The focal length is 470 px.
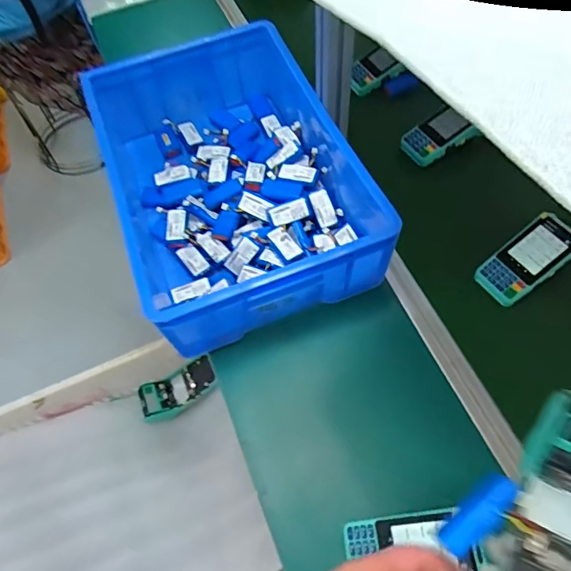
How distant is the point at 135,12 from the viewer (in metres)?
1.30

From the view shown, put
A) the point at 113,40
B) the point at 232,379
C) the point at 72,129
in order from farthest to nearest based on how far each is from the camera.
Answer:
the point at 72,129 > the point at 113,40 > the point at 232,379

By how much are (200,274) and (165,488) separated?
44.3 cm

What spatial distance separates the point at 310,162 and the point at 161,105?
325 mm

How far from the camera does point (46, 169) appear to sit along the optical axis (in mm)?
2171

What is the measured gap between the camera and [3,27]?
1.49 meters

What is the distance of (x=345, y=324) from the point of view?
0.73m

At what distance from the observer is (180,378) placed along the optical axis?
103.0 cm

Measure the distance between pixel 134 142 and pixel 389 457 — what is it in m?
0.76

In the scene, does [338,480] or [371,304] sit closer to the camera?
[338,480]

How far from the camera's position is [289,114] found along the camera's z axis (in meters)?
0.90

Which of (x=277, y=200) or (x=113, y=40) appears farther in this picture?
(x=113, y=40)

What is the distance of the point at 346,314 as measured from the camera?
0.74 meters

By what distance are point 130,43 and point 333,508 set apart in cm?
132.6

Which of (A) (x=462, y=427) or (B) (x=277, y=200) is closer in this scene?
(A) (x=462, y=427)

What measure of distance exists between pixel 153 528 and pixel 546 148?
3.021ft

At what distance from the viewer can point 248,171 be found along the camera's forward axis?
0.82 metres

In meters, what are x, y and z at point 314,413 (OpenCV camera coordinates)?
(0.041, 0.182, 0.671)

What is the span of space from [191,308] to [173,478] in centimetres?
48.6

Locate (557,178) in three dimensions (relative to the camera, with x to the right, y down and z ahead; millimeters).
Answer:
(100, -39, 172)

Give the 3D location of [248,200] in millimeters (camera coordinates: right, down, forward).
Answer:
(-61, -142, 780)

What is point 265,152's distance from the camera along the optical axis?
2.795 ft

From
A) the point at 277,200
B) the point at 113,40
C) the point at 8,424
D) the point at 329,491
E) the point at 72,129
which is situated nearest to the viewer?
the point at 329,491
